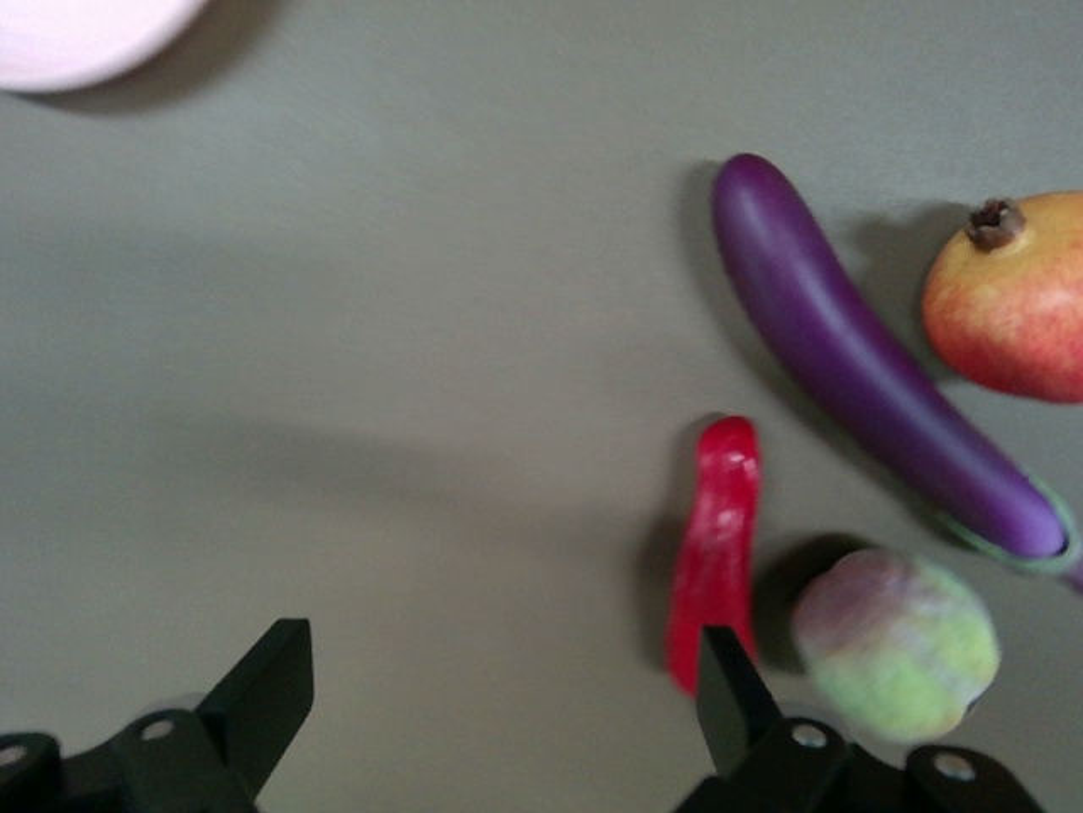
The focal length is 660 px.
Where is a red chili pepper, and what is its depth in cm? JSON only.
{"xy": [713, 583], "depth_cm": 28.7}
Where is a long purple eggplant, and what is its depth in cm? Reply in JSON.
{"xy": [802, 304], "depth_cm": 25.2}
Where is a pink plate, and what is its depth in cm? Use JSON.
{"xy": [58, 43], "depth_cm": 25.3}
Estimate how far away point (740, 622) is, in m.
0.293
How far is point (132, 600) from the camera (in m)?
0.334
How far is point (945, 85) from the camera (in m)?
0.261
